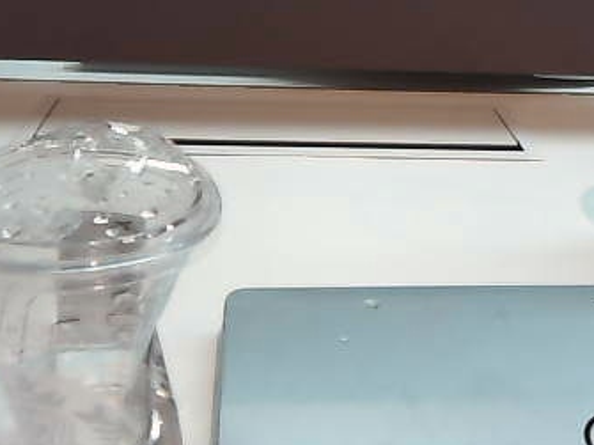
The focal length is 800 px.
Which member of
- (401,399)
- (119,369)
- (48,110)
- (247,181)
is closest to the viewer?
(119,369)

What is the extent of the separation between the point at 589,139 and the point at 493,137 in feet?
0.261

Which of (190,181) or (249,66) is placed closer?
(190,181)

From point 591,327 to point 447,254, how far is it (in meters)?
0.114

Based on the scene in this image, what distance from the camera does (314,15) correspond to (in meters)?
0.699

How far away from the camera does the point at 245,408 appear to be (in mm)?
326

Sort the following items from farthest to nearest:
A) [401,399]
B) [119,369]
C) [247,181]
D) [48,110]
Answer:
1. [48,110]
2. [247,181]
3. [401,399]
4. [119,369]

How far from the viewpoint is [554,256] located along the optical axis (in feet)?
1.574

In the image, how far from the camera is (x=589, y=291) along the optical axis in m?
0.409

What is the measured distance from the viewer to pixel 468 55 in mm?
723

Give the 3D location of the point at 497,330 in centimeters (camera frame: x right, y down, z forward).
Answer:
(9.4, 5.1, 37.7)

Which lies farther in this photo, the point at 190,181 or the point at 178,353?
the point at 178,353

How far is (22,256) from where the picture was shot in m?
0.231

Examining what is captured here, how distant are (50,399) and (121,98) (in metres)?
0.475

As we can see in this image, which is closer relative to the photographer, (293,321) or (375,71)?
(293,321)

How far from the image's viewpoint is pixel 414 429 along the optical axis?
31.8 centimetres

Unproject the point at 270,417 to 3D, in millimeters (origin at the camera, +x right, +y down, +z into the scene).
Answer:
(-10, 77, 322)

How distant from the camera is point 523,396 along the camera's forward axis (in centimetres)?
33.6

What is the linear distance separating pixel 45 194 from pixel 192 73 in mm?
477

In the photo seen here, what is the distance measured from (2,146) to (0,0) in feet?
0.524

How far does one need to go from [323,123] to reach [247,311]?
304mm

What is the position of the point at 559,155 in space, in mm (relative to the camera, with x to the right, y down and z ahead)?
(205, -53, 618)

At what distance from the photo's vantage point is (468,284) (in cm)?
44.9
